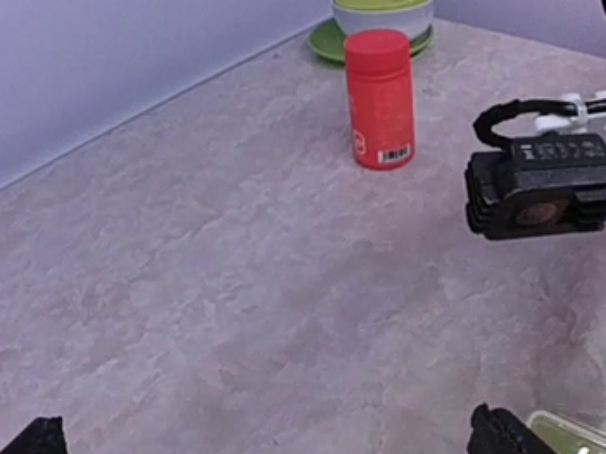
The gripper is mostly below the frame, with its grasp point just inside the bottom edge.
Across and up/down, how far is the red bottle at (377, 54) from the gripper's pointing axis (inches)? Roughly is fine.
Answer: It's 3in to the right and 2in down.
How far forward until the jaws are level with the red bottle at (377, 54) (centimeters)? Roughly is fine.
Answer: Roughly 37cm.
